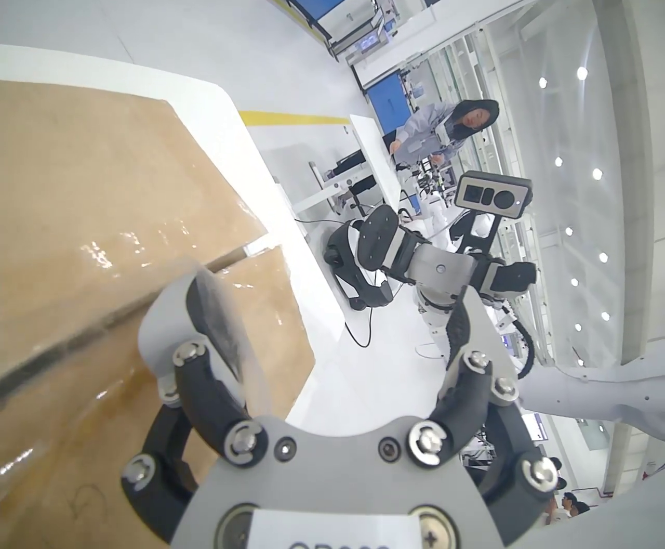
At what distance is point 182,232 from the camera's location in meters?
0.142

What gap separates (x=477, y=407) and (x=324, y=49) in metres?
5.636

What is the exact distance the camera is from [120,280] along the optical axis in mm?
108

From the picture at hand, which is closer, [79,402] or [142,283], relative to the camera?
[79,402]

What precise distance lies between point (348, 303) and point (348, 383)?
2.063 ft

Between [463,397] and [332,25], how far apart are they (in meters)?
5.987

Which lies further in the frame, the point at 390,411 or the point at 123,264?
the point at 390,411

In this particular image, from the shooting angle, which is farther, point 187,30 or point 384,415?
point 384,415

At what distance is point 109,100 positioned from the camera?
0.426 feet

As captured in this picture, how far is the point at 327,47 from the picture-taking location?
4447 mm

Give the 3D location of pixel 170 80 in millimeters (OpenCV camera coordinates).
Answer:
(-270, -309, 373)

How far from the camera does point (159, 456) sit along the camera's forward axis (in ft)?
0.227

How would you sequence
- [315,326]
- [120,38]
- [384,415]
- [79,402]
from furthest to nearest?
[384,415] → [120,38] → [315,326] → [79,402]

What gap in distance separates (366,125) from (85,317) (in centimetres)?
174.3

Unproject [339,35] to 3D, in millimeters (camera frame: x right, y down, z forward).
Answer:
(-3, -4558, 4492)

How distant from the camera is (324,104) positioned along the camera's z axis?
3.210 metres

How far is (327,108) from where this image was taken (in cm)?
323.0

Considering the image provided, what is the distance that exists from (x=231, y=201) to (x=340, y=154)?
3.258m

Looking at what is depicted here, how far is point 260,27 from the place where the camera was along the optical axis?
2209 millimetres

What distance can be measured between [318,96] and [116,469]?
3.823 meters

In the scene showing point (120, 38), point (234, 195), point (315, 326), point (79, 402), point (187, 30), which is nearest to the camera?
point (79, 402)

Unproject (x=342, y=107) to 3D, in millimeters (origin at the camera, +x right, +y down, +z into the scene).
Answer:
(54, -2698, 3937)

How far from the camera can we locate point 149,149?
0.142 m
